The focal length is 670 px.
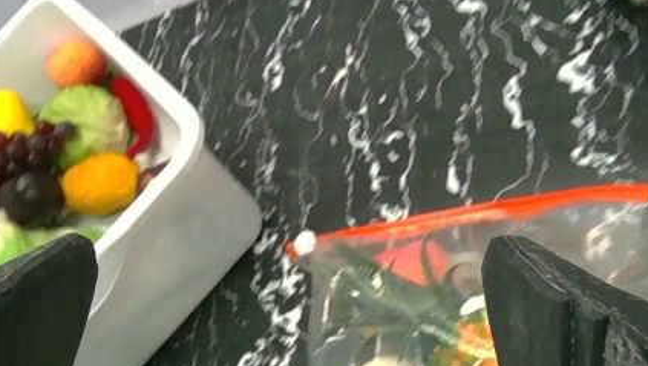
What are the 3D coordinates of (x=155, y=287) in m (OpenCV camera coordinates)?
(-0.136, 0.084, 0.536)

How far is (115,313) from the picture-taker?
1.696 ft

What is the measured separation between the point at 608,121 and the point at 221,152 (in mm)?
375

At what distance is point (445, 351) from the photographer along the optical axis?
1.187ft

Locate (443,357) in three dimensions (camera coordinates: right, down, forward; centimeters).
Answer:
(6.5, 9.5, 36.2)

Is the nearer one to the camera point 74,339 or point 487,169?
point 74,339

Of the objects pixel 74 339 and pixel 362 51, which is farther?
pixel 362 51

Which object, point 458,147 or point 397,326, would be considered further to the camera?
point 458,147

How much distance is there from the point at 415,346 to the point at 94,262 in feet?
0.834

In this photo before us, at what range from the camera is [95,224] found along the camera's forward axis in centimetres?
71.3

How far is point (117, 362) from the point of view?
21.86 inches

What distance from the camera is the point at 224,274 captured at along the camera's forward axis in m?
0.590

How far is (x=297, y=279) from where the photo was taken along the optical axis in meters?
0.562

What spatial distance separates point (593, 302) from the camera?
0.328 ft

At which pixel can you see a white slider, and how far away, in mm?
(301, 244), 486 mm

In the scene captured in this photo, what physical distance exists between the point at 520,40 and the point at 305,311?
0.969 ft

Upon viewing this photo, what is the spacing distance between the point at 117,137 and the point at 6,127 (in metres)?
0.117

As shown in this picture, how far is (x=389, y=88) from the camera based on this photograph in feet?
2.035
